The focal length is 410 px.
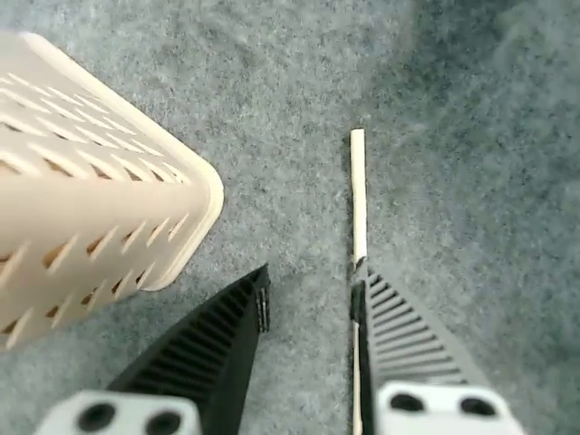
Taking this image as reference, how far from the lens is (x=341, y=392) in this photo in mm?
180

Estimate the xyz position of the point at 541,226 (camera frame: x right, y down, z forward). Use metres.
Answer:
(0.096, 0.003, 0.157)

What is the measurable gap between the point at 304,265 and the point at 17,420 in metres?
0.190

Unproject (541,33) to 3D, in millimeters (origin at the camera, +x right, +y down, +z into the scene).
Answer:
(94, -68, 152)

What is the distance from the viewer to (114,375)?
21.0cm

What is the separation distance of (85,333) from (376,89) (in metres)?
0.185

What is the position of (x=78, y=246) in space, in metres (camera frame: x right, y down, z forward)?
(-0.057, 0.008, 0.110)

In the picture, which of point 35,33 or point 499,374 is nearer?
point 499,374

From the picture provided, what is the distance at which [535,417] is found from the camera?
163 millimetres

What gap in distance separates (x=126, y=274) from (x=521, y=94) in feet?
0.527

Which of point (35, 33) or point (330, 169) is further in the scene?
point (35, 33)

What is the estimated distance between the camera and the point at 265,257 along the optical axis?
7.23 inches

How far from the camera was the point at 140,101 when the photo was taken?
0.632ft

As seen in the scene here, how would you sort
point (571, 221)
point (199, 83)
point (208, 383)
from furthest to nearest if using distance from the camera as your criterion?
point (199, 83), point (571, 221), point (208, 383)

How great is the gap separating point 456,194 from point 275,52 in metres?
0.096

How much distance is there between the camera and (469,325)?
6.54 inches

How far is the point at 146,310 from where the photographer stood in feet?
0.662

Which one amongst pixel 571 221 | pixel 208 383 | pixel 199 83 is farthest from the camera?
pixel 199 83

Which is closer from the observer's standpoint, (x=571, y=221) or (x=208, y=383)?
(x=208, y=383)

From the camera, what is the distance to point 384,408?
73 millimetres

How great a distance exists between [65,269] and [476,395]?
10.3 cm

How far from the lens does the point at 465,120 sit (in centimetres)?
16.1

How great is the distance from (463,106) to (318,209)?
70mm
